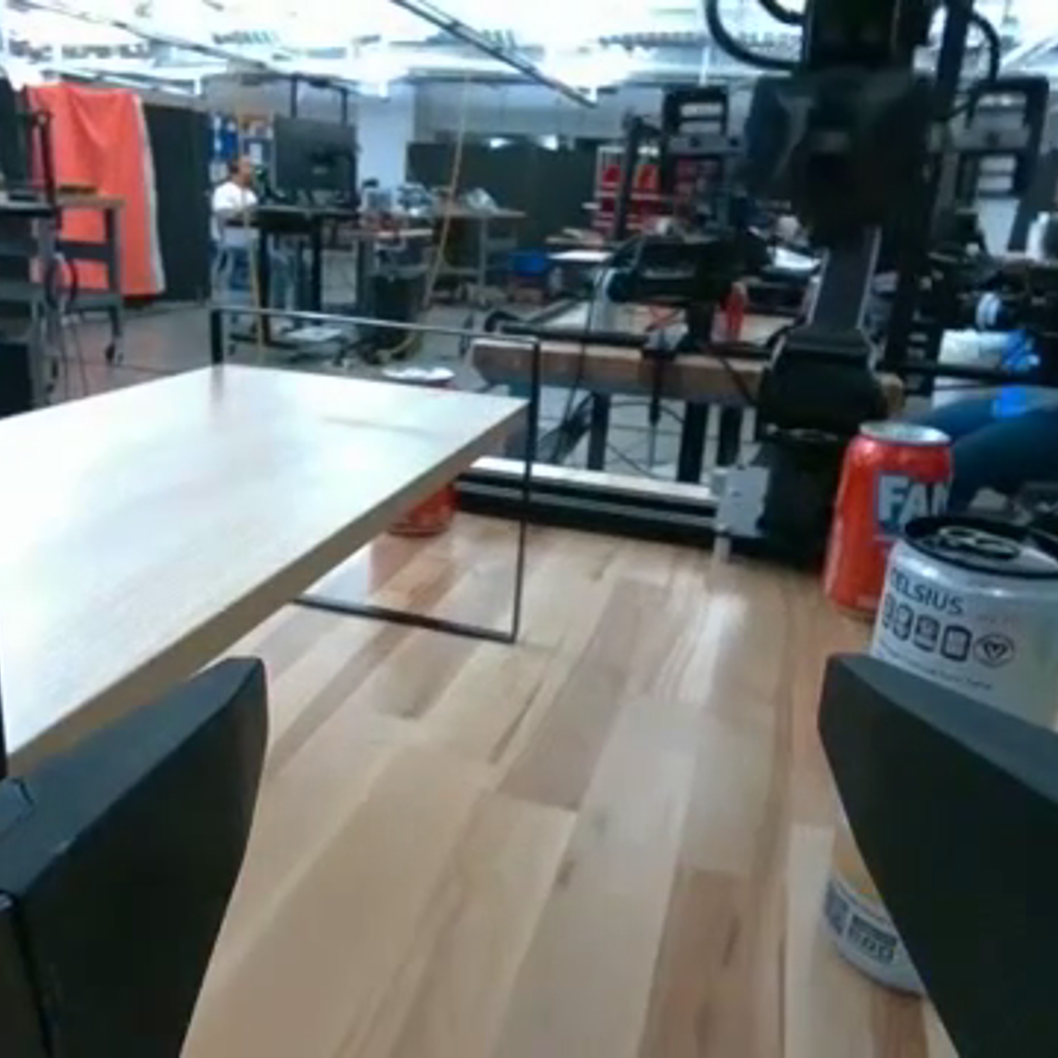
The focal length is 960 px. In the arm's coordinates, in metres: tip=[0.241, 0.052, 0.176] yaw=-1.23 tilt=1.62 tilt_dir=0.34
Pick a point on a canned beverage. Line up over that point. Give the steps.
Canned beverage: pixel (985, 583)
Going straight down, the gripper lands: below the image
Offset right in the image ~ 0.145 m
Offset up in the image ~ 0.165 m
Image right, in the arm's axes = (cos(yaw), sin(yaw)) = (cos(-1.23), sin(-1.23)) = (0.334, -0.942)
Image up, in the arm's axes = (-sin(yaw), cos(yaw)) = (0.942, 0.334)
Move = offset right * image right + offset up * image up = 0.145 * (0.334, -0.942) + 0.165 * (0.942, 0.334) = (0.204, -0.081) m
Goal = tip + move = (0.241, 0.052) + (0.204, -0.081) = (0.445, -0.029) m
Length of the move = sqrt(0.204**2 + (-0.081)**2) = 0.219 m
Lined up before the move (within 0.02 m)? 0.219 >= 0.02, so no
